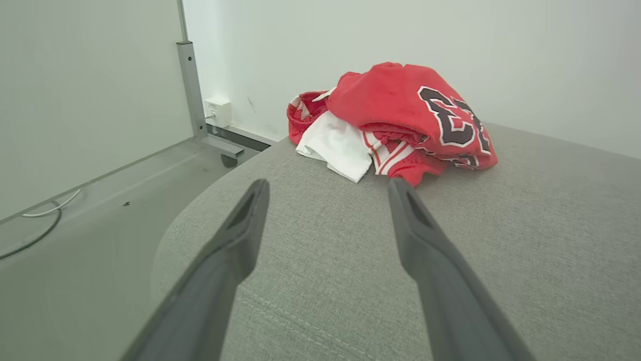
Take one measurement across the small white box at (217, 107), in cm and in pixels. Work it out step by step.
True size ≈ 10.7 cm
Opposite edges: (217, 96), (219, 126)
Apparent size = sqrt((219 - 217)^2 + (126 - 96)^2) = 30 px
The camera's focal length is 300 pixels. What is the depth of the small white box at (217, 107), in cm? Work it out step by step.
Depth = focal length * true size / apparent size = 300 * 10.7 / 30 = 107.0 cm
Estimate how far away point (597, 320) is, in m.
0.210
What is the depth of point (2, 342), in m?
0.518
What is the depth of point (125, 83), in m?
0.792
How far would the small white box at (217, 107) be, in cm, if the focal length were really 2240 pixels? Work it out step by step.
Depth = focal length * true size / apparent size = 2240 * 10.7 / 30 = 798.9 cm
